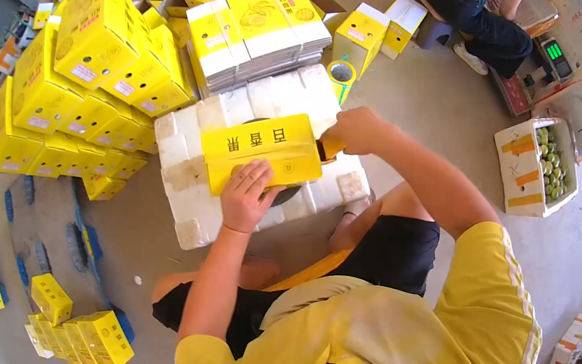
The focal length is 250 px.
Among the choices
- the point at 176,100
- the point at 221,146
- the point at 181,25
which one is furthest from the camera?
the point at 181,25

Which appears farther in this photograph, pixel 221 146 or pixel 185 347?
pixel 221 146

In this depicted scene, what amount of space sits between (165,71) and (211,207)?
1.335ft

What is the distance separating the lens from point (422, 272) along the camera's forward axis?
477mm

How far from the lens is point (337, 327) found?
30.3 centimetres

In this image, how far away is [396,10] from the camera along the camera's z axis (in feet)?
2.530

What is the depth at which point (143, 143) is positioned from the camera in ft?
2.649

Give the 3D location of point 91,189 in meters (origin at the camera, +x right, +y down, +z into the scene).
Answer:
(-0.839, 0.026, 0.801)

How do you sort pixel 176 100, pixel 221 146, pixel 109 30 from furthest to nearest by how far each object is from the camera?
pixel 176 100 → pixel 221 146 → pixel 109 30

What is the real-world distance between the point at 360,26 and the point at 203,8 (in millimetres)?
548

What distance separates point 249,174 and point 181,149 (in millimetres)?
326

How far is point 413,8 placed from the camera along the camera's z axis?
0.787 metres

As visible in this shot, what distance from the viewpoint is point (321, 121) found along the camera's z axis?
674 mm

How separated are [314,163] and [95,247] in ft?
3.868

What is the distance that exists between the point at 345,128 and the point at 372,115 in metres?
0.062

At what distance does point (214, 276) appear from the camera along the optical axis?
42.7cm

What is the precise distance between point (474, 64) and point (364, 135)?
108.3 centimetres

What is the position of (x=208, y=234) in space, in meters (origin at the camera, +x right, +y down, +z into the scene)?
(-0.236, 0.152, 0.678)

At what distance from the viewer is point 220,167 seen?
1.686 ft

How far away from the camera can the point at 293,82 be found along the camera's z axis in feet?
2.308

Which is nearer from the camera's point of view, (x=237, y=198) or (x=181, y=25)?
(x=237, y=198)

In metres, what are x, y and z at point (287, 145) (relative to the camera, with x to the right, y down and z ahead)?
(-0.007, -0.076, 0.517)

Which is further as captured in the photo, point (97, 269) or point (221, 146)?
point (97, 269)
